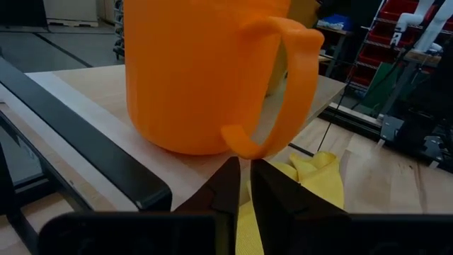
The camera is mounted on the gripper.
If the yellow cloth at [318, 176] were shoved to the right across the picture, would it head toward the middle or the edge?
Answer:
the edge
Is the yellow cloth at [318, 176] farther from the right or left edge of the photo?
Answer:
left
